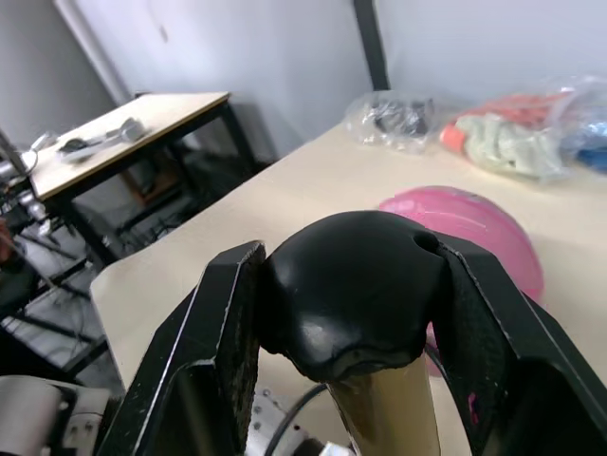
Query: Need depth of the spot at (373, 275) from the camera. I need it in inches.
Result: around 2.9in
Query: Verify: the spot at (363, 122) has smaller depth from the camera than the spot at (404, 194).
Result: no
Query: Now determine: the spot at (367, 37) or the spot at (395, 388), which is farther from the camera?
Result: the spot at (367, 37)
